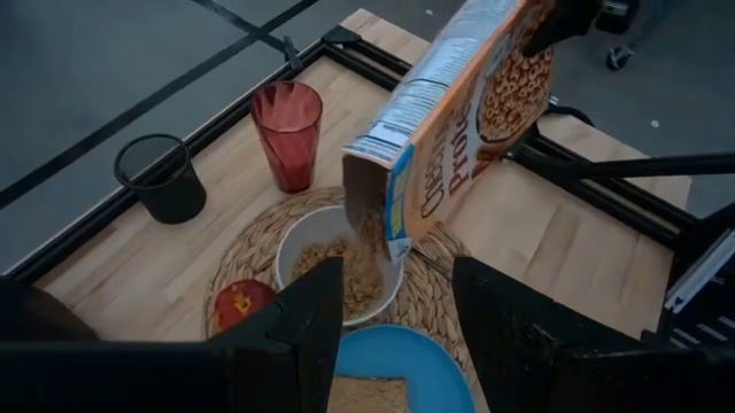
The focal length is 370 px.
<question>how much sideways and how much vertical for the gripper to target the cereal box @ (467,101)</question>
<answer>right 72 mm, then up 35 mm</answer>
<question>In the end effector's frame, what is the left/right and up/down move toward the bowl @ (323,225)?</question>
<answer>left 73 mm, then down 130 mm</answer>
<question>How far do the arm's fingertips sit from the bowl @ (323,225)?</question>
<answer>roughly 385 mm</answer>
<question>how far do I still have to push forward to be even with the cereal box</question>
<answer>roughly 231 mm</answer>
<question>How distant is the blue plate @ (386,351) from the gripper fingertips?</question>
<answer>roughly 381 mm</answer>
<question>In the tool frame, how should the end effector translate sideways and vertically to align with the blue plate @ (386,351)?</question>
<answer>right 9 mm, then down 265 mm</answer>
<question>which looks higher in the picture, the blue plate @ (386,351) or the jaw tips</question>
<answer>the jaw tips</answer>
